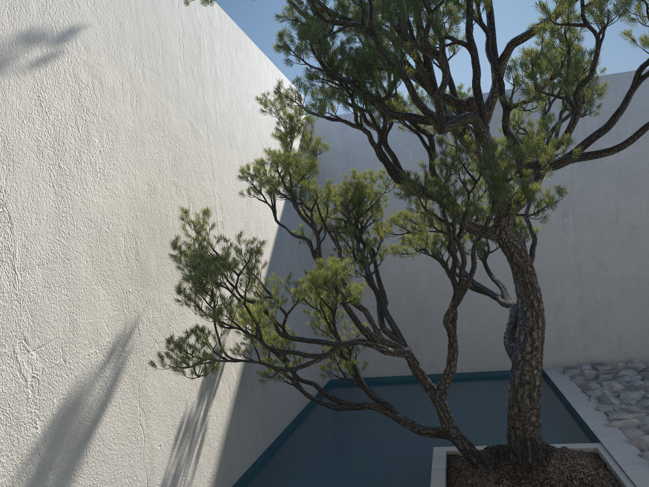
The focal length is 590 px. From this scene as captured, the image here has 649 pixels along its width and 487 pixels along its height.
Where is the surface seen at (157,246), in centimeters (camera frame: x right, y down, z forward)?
(-79, 2, 282)

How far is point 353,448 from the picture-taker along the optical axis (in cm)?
400

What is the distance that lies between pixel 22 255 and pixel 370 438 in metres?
2.97

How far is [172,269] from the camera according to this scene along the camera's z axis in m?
2.94

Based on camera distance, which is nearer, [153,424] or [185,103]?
[153,424]

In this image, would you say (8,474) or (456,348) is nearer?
(8,474)

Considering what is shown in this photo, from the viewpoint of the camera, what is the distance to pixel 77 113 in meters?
2.31

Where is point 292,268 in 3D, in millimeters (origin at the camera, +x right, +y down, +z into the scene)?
(-278, 217, 5211)

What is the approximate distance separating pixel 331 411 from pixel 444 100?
3137 millimetres

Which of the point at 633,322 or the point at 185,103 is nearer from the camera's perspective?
the point at 185,103

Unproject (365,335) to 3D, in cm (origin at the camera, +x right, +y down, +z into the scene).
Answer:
(20, 45, 292)

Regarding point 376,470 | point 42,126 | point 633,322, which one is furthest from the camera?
point 633,322

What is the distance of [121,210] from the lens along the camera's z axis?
99.9 inches

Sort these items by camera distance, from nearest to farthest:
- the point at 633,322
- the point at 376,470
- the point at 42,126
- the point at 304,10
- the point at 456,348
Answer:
the point at 42,126 < the point at 304,10 < the point at 456,348 < the point at 376,470 < the point at 633,322

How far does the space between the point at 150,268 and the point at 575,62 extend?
1.93 m

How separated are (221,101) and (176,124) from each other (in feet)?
2.55

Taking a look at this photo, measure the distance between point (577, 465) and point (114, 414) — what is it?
2304 mm

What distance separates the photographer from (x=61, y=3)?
2.30m

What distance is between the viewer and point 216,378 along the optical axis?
332 centimetres

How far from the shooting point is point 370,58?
8.25ft

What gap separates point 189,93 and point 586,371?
13.6 ft

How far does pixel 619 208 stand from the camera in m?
5.71

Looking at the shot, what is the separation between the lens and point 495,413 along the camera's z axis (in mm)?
4567
